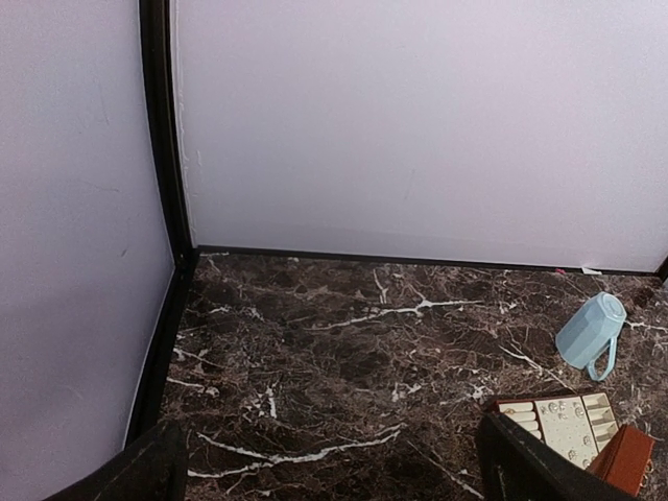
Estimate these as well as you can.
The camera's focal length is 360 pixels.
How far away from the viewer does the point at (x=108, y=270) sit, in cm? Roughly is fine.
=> The camera is 34cm from the point at (x=108, y=270).
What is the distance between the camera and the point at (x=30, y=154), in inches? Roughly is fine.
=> Approximately 8in.
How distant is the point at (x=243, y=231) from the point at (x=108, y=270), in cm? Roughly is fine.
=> About 26cm.
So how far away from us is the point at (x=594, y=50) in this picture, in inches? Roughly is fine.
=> It's roughly 14in from the lens.
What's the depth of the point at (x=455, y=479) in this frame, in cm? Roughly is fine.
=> The point at (x=455, y=479) sits about 33cm away.
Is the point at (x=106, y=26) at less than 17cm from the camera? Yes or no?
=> no
